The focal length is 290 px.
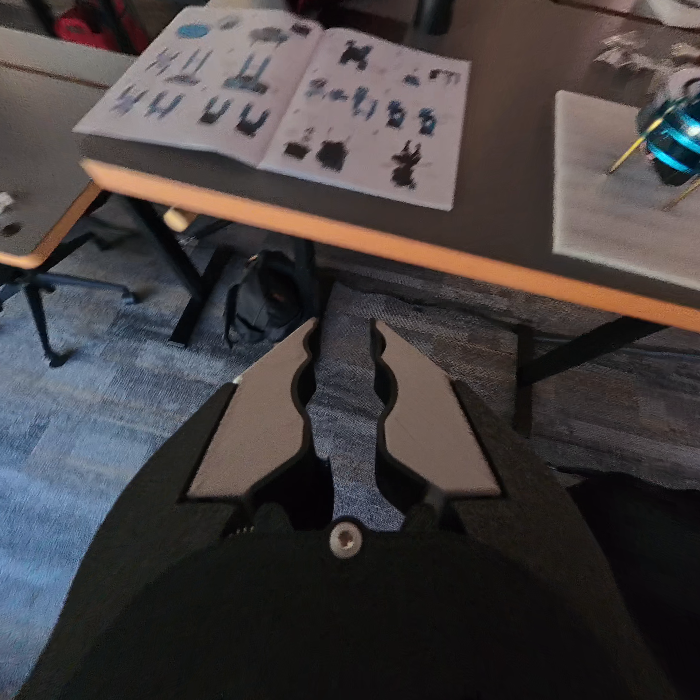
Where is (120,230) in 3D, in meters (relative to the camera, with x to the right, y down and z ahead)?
(-1.239, -0.644, 1.584)

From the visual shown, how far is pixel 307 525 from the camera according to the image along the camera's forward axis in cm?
15.7

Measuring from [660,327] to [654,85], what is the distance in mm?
646

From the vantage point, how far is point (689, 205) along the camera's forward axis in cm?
32.7

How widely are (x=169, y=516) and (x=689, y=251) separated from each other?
476mm

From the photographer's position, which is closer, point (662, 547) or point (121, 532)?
point (121, 532)

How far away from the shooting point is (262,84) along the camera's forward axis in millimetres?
351

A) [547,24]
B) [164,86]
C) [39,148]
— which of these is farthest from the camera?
[39,148]

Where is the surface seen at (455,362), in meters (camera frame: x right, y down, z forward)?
(0.512, 0.059, 1.420)

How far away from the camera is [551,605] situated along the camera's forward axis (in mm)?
44

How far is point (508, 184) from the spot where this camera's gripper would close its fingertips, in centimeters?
30.3

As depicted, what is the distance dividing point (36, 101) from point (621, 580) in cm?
151.8

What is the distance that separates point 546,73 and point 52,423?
72.17 inches

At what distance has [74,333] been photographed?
1355mm

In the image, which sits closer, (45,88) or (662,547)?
(662,547)

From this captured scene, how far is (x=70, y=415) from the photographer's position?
1.22 m

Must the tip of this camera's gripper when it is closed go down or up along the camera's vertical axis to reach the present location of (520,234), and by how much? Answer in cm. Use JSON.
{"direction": "up", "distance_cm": 10.4}

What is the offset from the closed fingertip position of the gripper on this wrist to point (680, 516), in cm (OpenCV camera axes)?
(33.2, 18.2, 14.3)

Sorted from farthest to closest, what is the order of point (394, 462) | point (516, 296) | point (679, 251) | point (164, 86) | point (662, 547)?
point (516, 296) → point (164, 86) → point (679, 251) → point (662, 547) → point (394, 462)

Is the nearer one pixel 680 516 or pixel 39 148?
pixel 680 516

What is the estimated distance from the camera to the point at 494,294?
1576 millimetres

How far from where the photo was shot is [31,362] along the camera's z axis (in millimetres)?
1295

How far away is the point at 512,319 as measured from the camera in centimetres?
152.5

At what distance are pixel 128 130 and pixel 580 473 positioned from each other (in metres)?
1.57

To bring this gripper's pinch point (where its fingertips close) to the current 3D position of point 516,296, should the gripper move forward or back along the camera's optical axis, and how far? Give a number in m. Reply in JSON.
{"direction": "forward", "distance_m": 1.425}

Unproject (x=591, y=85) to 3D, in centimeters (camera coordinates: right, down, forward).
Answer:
(34.0, -37.2, 41.3)

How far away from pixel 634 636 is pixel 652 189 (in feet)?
1.55
